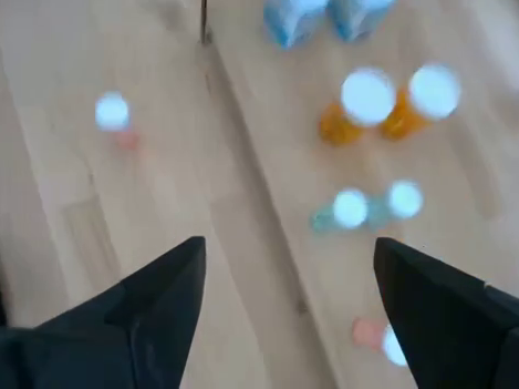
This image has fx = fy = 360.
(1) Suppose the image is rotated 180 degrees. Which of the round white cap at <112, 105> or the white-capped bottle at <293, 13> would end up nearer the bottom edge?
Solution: the white-capped bottle
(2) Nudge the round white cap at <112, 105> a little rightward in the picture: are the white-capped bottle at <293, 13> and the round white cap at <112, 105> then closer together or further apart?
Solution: closer together
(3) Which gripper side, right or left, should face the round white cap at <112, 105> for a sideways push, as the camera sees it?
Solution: left
